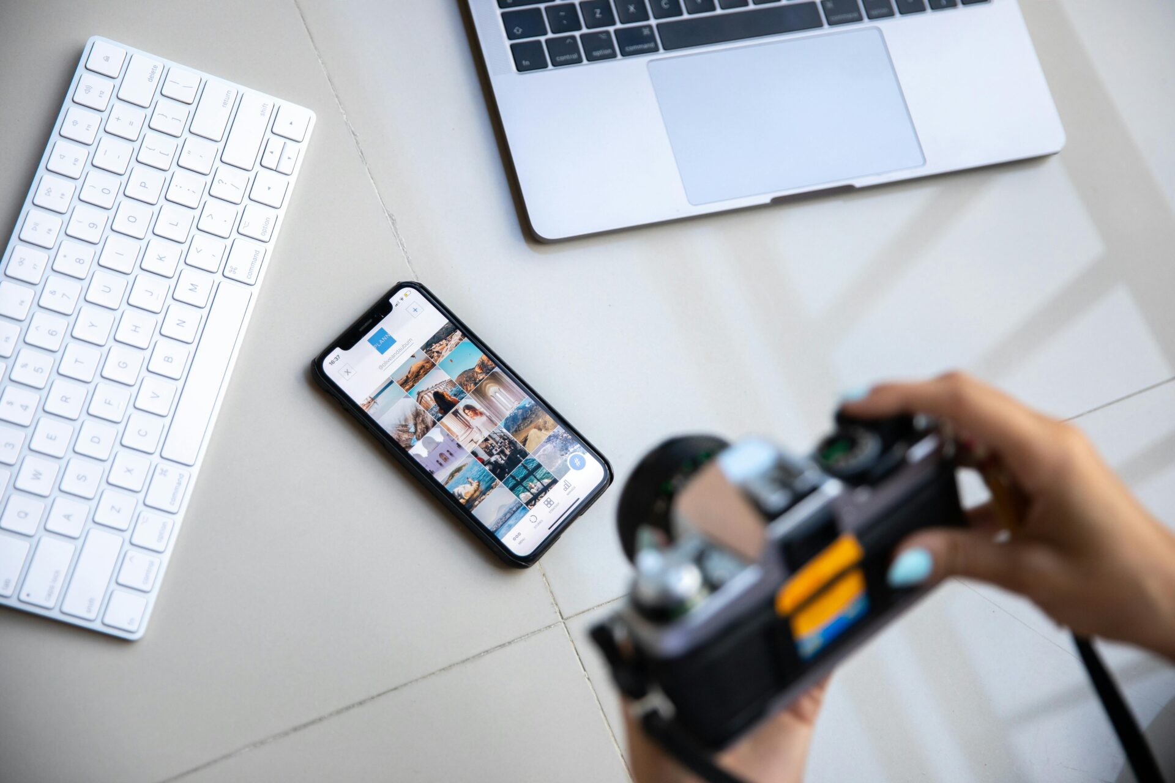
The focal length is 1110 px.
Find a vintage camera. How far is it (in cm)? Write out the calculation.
Position in the image: (765, 567)
Opposite edges: (620, 687), (934, 426)
Apparent size = sqrt((934 - 620)**2 + (687 - 426)**2) = 408 px
Real size ~ 14.4 cm
Distance = focal length * real size / apparent size = 1110 * 14.4 / 408 = 39.2 cm
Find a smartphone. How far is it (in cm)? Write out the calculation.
Position in the image: (463, 423)
Opposite edges: (355, 322), (571, 522)
Apparent size = sqrt((571 - 355)**2 + (522 - 322)**2) = 294 px
Real size ~ 14.4 cm
Distance = focal length * real size / apparent size = 1110 * 14.4 / 294 = 54.4 cm
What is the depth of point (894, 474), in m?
0.406
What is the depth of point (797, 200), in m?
0.604
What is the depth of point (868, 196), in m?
0.622
